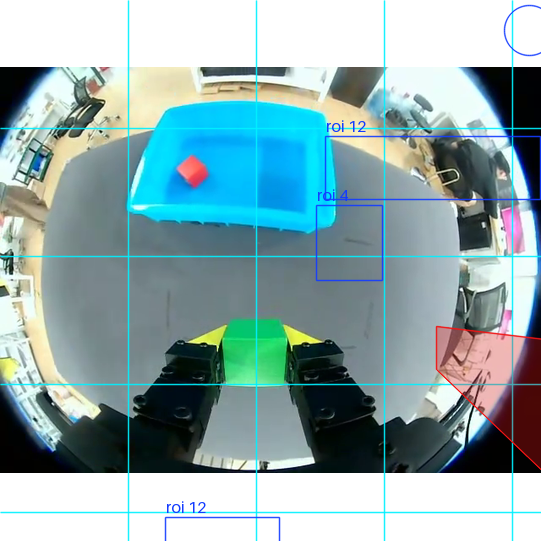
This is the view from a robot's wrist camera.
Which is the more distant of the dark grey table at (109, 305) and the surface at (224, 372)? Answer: The dark grey table at (109, 305).
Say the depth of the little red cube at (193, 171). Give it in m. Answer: 0.196 m.
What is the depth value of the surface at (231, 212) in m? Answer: 0.161 m.
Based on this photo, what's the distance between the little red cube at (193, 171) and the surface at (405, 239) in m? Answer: 0.358 m.
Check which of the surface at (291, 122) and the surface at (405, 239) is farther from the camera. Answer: The surface at (405, 239).
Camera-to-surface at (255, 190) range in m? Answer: 0.230 m.
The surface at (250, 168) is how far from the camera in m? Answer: 0.230 m.
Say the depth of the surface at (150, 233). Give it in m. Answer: 0.224 m.
